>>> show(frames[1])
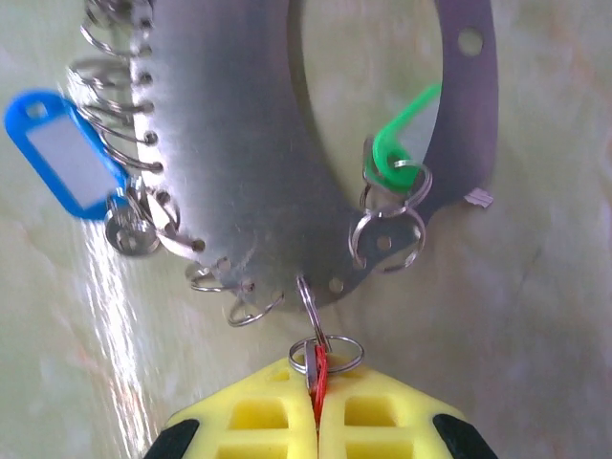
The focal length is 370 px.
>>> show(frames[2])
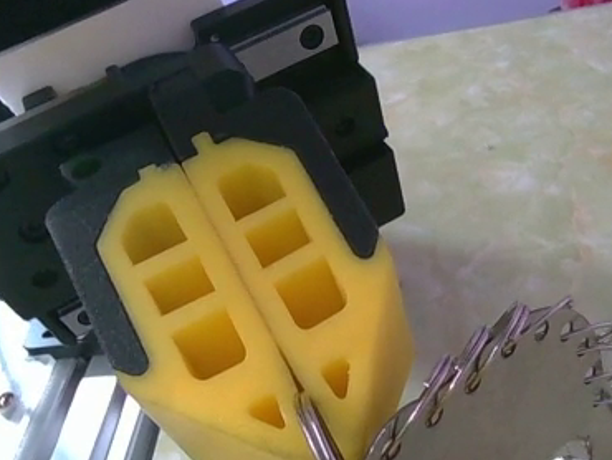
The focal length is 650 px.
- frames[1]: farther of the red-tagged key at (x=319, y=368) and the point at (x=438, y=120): the point at (x=438, y=120)
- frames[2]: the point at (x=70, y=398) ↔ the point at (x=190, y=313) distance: 25.4 cm
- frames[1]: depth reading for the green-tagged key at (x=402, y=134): 13.7 cm
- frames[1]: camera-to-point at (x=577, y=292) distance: 14.4 cm
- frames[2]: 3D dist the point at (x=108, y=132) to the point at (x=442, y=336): 20.7 cm
